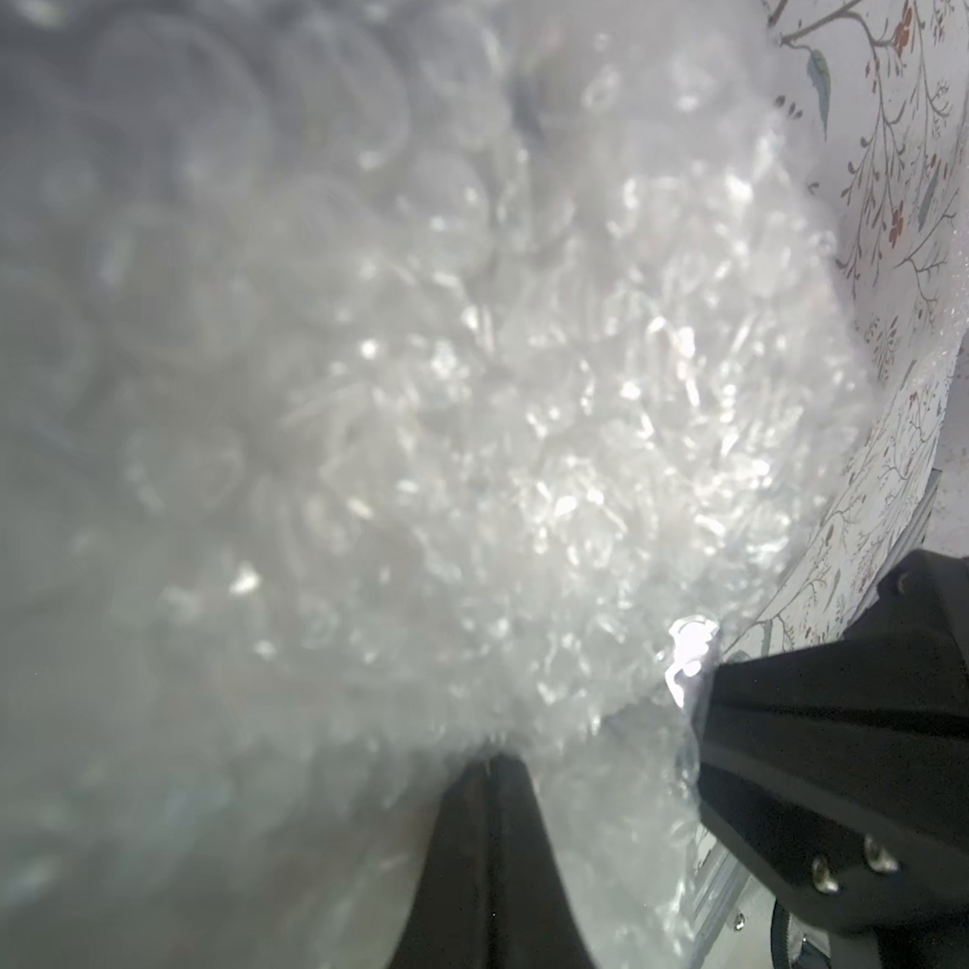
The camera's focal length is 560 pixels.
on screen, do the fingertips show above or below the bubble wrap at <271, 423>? below
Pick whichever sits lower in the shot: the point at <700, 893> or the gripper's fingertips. the point at <700, 893>
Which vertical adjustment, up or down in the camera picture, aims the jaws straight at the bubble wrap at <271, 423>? up
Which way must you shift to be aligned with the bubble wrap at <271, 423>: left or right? left
